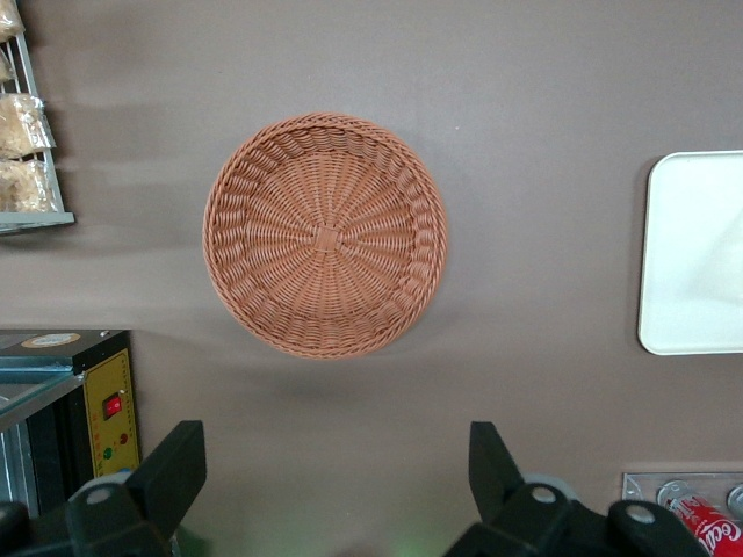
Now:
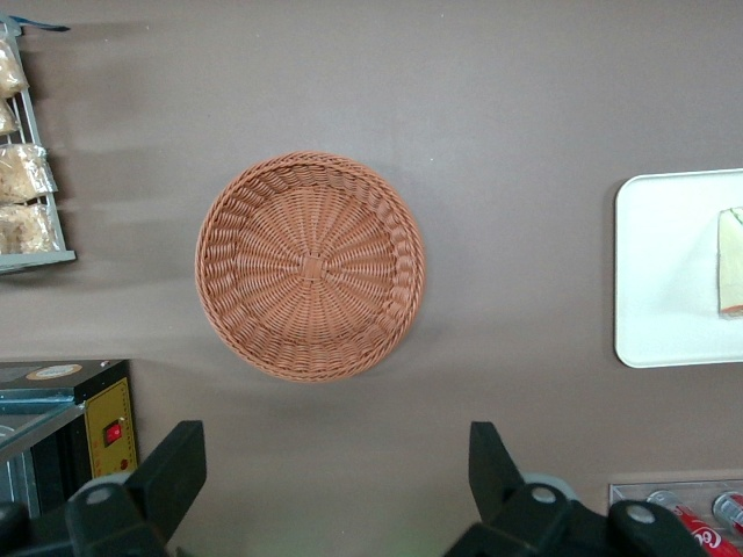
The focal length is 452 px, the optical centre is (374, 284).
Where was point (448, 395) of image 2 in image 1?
[463, 377]
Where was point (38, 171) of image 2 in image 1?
[35, 124]
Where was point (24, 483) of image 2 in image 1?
[20, 454]
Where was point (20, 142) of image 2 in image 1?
[15, 91]
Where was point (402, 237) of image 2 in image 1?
[423, 209]
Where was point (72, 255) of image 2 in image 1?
[71, 218]
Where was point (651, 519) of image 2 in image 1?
on the gripper
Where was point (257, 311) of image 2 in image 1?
[266, 283]
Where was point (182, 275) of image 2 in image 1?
[188, 242]
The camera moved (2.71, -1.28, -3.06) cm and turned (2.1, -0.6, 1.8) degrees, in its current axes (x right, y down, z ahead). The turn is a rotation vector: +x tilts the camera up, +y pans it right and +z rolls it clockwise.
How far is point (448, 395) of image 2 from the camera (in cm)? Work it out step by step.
Same point in image 1: (463, 377)
Lens distortion: small
With the camera's turn undone = (463, 377) rotated by (-2.1, 0.6, -1.8) degrees = (472, 392)
Disparity in x = 472 - 448 = 24 px
Pixels from centre = 472 - 374 = 98 px
Depth = (focal length * move right - pixels from centre * move ahead) / disparity = (452 * 2.71 - 98 * (-3.06)) / 24 = (1224.92 - (-299.88)) / 24 = 1524.8 / 24 = 63.5 cm
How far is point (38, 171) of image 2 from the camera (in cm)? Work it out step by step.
Same point in image 1: (35, 124)
Lens distortion: small
With the camera's turn undone = (35, 124) rotated by (-2.1, 0.6, -1.8) degrees = (42, 154)
Disparity in y = 154 - 171 = -17 px
Pixels from centre = 154 - 284 = -130 px
Depth = (focal length * move down - pixels from centre * move ahead) / disparity = (452 * (-1.28) - (-130) * (-3.06)) / (-17) = (-578.56 - 397.8) / (-17) = -976.36 / (-17) = 57.4 cm
